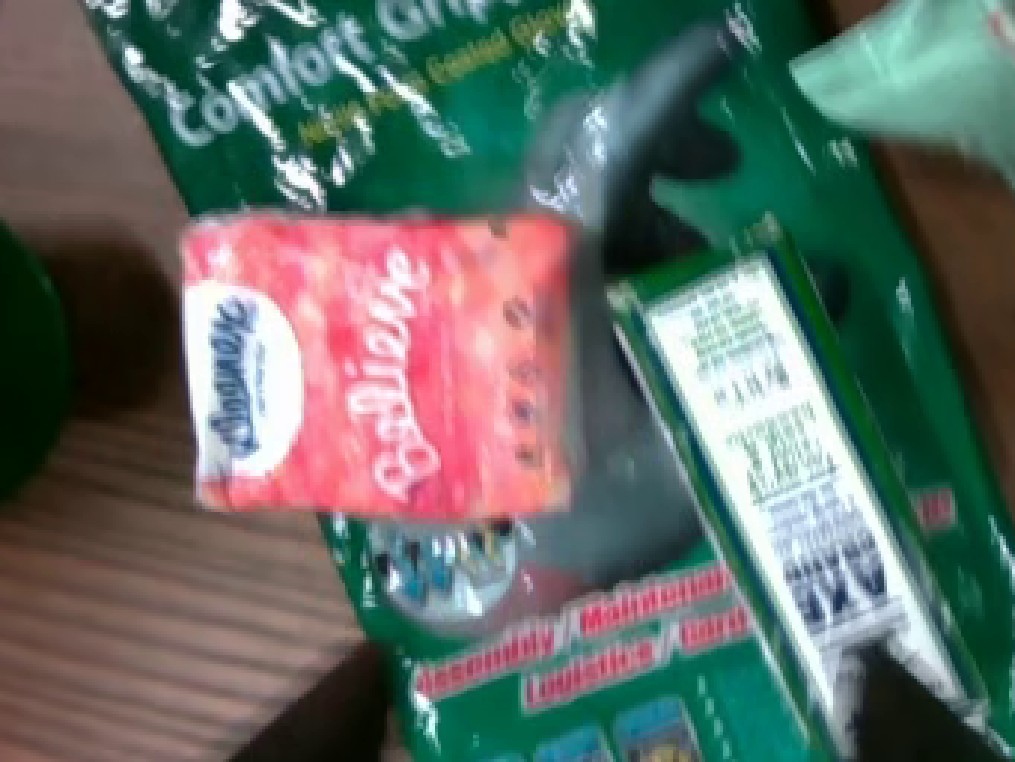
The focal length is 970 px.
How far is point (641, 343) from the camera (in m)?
0.17
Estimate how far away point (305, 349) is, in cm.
17.4
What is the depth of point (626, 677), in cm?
19.6
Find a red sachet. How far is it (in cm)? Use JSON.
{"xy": [376, 331], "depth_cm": 17.2}
